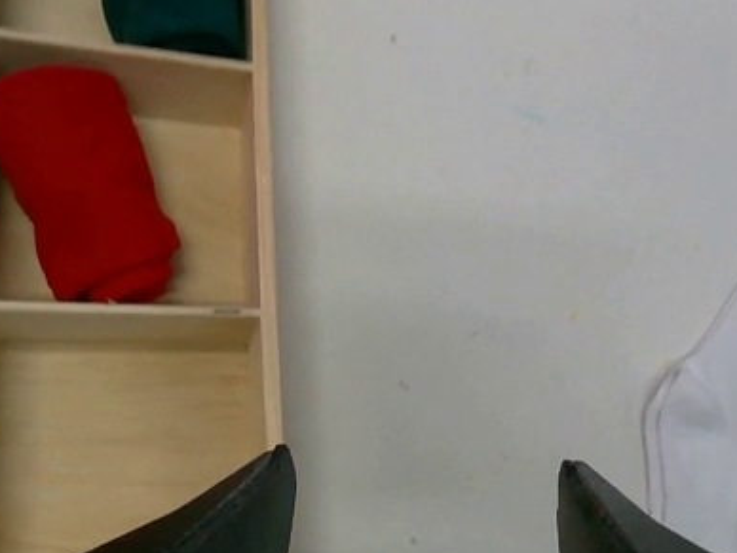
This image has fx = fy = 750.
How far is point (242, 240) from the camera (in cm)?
34.9
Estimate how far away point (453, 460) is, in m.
0.368
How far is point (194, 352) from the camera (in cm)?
33.2
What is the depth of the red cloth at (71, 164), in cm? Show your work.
Physical span ≈ 9.3 cm
Edges: (33, 68), (126, 301)
Span in the image = √((126 − 33)² + (301 − 68)²) = 251 px
Distance from the camera = focal length × physical span / span in the image = 750 × 9.3 / 251 = 27.8 cm
